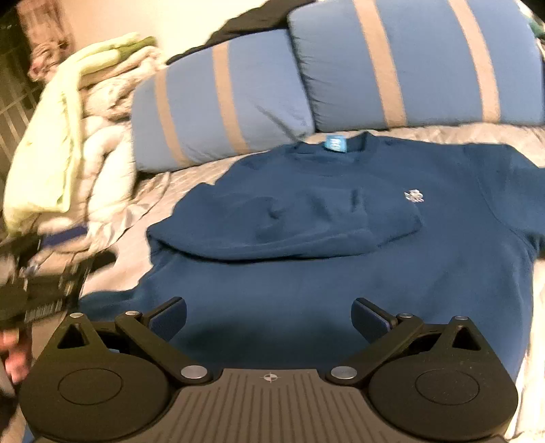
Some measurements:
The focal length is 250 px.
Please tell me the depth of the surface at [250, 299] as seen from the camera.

about 0.254 m

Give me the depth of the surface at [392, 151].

about 0.380 m

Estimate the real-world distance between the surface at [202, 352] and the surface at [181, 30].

about 1.157 m

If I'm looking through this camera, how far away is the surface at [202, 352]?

about 0.217 m

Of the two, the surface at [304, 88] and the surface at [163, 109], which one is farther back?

the surface at [163, 109]

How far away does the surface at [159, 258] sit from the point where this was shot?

about 0.378 m

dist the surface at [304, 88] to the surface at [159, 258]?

about 0.470 m

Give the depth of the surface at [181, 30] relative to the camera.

about 0.755 m

